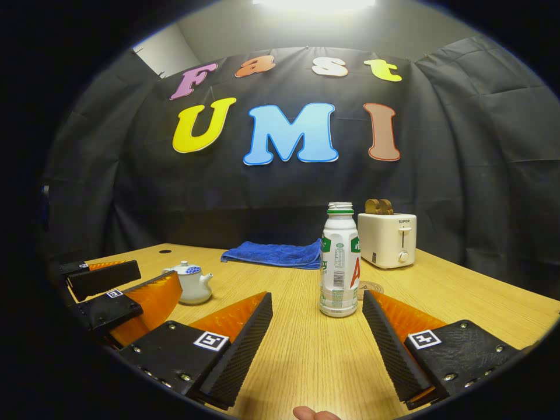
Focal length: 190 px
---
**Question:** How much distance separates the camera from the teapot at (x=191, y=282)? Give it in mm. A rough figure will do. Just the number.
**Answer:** 272

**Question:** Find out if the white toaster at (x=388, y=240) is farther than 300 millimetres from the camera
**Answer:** Yes

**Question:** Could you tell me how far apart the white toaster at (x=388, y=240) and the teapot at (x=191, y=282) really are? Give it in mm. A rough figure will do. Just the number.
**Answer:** 444

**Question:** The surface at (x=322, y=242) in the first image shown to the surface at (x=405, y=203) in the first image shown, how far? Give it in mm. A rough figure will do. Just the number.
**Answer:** 562

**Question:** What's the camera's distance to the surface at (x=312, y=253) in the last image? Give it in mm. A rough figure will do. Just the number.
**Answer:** 535

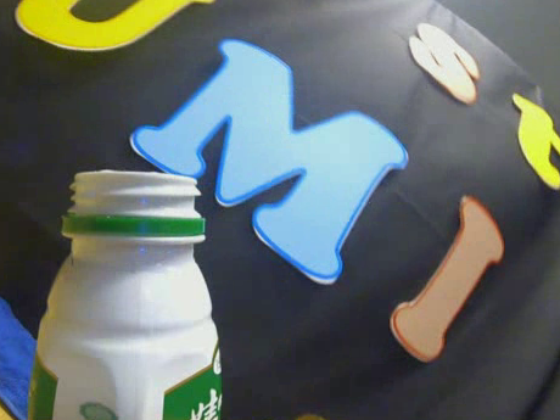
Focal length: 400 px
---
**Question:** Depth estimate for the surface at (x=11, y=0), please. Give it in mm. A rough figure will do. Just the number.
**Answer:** 505

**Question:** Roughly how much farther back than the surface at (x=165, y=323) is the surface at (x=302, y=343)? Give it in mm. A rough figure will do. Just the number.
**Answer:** 436

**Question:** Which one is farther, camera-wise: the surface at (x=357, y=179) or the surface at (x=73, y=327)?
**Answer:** surface at (x=357, y=179)

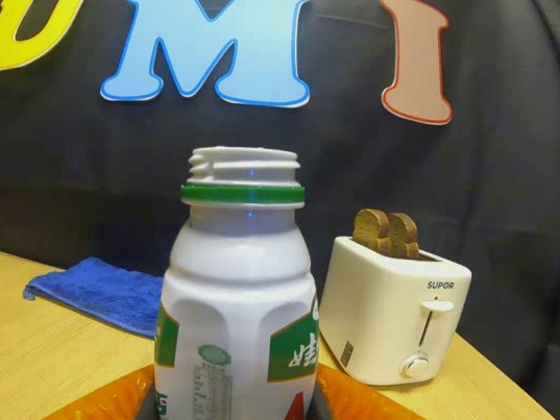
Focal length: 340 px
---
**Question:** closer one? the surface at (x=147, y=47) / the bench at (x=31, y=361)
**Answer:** bench at (x=31, y=361)

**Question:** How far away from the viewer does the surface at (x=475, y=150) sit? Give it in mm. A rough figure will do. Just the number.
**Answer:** 536

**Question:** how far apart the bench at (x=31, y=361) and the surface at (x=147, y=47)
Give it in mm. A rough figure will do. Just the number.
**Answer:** 555

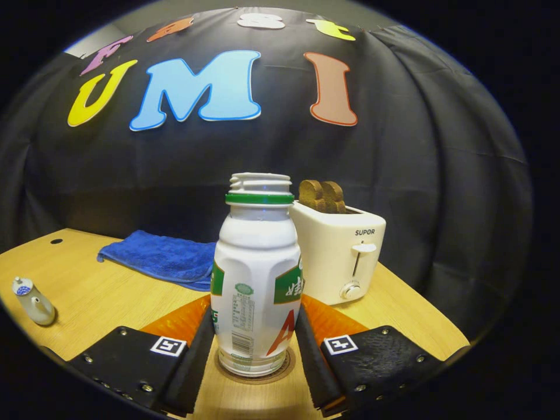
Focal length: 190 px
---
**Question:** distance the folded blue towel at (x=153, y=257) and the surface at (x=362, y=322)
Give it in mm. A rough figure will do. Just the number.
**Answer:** 416

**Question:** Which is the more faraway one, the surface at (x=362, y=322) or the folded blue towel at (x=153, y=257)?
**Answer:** folded blue towel at (x=153, y=257)

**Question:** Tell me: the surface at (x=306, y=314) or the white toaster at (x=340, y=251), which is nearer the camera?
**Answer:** surface at (x=306, y=314)

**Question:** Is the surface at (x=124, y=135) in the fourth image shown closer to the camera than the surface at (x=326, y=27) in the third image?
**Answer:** Yes

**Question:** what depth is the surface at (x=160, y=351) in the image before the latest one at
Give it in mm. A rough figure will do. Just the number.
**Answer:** 89

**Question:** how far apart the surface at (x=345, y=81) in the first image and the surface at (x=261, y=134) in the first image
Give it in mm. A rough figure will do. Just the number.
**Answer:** 498

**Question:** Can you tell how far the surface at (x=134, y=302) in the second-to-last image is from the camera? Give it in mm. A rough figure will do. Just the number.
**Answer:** 404

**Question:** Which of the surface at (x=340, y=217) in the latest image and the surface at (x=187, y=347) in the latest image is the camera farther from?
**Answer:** surface at (x=340, y=217) in the latest image

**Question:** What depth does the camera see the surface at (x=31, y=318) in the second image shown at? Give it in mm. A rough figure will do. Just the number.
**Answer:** 427

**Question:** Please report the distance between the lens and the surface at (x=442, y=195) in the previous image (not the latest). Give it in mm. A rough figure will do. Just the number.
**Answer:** 539

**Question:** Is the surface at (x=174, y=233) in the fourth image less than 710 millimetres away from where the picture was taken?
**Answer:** Yes

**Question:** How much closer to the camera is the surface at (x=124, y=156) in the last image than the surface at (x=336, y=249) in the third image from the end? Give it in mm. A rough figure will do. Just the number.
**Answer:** 207

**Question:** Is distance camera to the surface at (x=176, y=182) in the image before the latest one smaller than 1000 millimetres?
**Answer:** Yes

